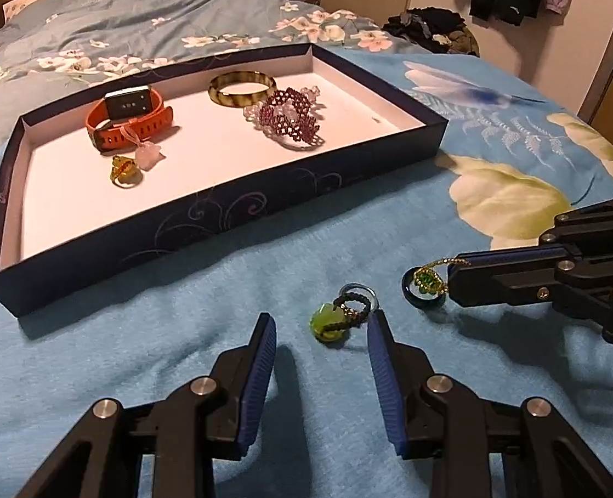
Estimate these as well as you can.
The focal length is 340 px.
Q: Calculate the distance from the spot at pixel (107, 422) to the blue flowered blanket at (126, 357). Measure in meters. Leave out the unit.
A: 0.066
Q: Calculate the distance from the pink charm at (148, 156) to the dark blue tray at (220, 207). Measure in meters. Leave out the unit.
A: 0.087
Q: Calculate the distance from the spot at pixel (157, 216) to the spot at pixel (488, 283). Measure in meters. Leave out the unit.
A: 0.143
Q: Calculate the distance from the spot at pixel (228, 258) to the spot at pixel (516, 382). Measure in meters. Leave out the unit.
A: 0.151
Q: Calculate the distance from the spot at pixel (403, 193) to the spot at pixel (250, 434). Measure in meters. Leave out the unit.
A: 0.171
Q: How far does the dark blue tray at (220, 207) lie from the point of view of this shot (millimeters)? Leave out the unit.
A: 156
